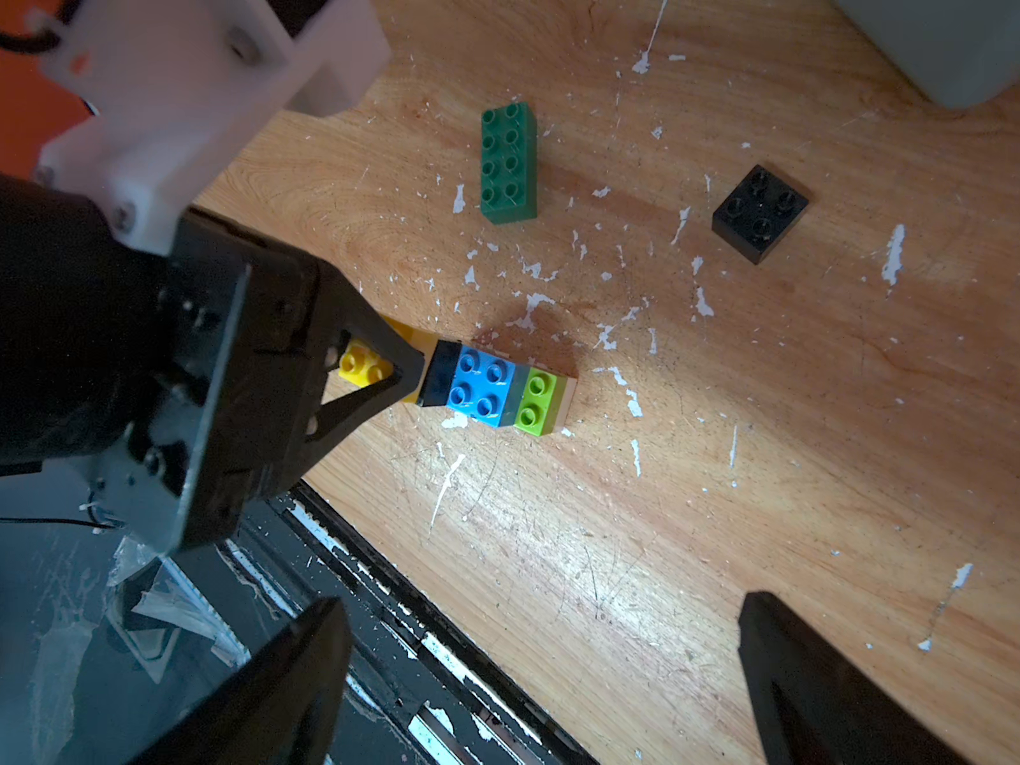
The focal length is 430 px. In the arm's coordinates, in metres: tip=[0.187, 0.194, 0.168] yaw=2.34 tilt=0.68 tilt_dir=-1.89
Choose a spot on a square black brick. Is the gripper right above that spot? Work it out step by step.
Square black brick: pixel (760, 211)
Spot straight below the gripper: (643, 504)
Gap right in the picture ~ 0.064 m
Gap up in the picture ~ 0.141 m
Picture right, in the arm's axes = (cos(yaw), sin(yaw)) = (cos(2.34), sin(2.34)) = (-0.696, 0.718)
Picture up, in the arm's axes = (-sin(yaw), cos(yaw)) = (-0.718, -0.696)
Move = gap right * picture right + gap up * picture up = 0.064 * (-0.696, 0.718) + 0.141 * (-0.718, -0.696) = (-0.146, -0.052) m
Goal = tip + move = (0.187, 0.194) + (-0.146, -0.052) = (0.041, 0.142) m
Distance to move = sqrt((-0.146)**2 + (-0.052)**2) = 0.155 m
Lined up (within 0.02 m)? 0.155 >= 0.02, so no
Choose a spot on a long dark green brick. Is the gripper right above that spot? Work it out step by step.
Long dark green brick: pixel (508, 161)
Spot straight below the gripper: (643, 504)
Gap right in the picture ~ -0.075 m
Gap up in the picture ~ 0.192 m
Picture right, in the arm's axes = (cos(yaw), sin(yaw)) = (cos(2.34), sin(2.34)) = (-0.696, 0.718)
Picture up, in the arm's axes = (-sin(yaw), cos(yaw)) = (-0.718, -0.696)
Move = gap right * picture right + gap up * picture up = -0.075 * (-0.696, 0.718) + 0.192 * (-0.718, -0.696) = (-0.086, -0.187) m
Goal = tip + move = (0.187, 0.194) + (-0.086, -0.187) = (0.101, 0.007) m
Distance to move = sqrt((-0.086)**2 + (-0.187)**2) = 0.206 m
Lined up (within 0.02 m)? 0.206 >= 0.02, so no
